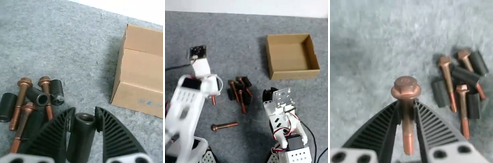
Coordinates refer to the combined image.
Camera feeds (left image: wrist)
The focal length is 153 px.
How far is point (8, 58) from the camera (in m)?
0.27
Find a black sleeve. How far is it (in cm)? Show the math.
Pixel: (82, 133)
Edges: (70, 135), (92, 141)
Size in the image = √((92 − 70)² + (141 − 135)²) = 23 px
Physical size ≈ 1.9 cm
Depth = focal length × physical size / size in the image = 153 × 1.9 / 23 = 12.6 cm
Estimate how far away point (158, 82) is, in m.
0.27
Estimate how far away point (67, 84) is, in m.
0.24
